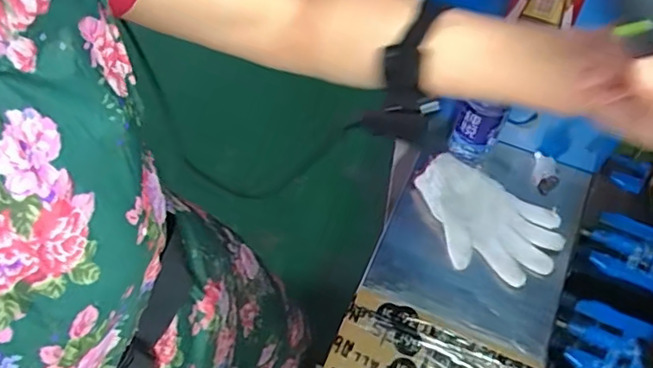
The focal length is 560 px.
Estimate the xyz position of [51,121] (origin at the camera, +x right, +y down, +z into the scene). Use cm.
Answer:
(-11.7, -2.7, 24.0)

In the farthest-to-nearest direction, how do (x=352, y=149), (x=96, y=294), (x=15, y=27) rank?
1. (x=352, y=149)
2. (x=96, y=294)
3. (x=15, y=27)

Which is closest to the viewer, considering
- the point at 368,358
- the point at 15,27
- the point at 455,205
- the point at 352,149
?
the point at 15,27

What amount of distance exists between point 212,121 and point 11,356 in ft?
1.420

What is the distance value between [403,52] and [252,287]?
337 mm

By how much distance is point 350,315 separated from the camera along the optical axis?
27.32 inches

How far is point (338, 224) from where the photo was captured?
1.415 meters

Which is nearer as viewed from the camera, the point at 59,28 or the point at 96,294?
the point at 59,28

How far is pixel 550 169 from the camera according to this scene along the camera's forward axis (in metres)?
0.793

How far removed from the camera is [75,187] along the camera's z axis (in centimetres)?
25.3

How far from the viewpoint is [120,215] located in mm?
277

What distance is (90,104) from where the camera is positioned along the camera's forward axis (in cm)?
25.8

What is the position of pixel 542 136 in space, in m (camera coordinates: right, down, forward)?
(0.302, -0.067, 0.787)

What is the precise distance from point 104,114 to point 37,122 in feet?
0.113

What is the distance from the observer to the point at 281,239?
56.73 inches

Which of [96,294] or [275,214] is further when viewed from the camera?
[275,214]

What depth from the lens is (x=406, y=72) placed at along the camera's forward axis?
1.363 feet

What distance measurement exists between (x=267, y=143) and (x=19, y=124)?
41.8 cm

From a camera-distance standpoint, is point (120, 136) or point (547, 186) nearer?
point (120, 136)

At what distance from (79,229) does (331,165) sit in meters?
1.167

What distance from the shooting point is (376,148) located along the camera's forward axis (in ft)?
4.477

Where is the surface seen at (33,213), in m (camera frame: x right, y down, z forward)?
(-0.125, 0.013, 0.239)

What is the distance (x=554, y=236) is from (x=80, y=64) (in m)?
0.631
